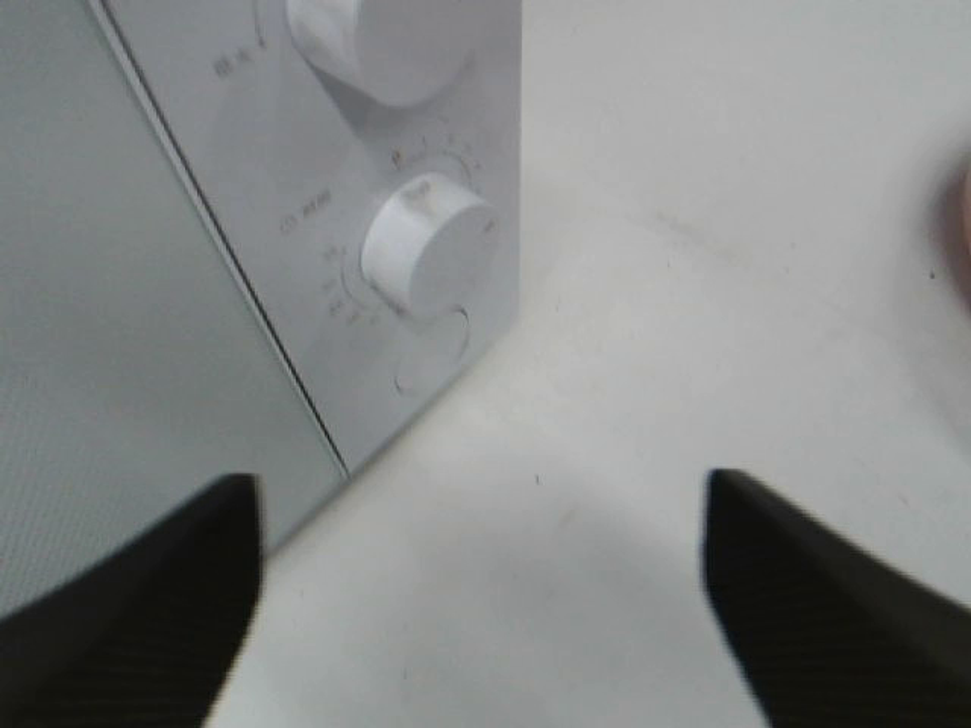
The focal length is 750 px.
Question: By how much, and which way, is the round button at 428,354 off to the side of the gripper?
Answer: left 17 mm

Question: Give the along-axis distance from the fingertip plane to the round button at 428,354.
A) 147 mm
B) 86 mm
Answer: A

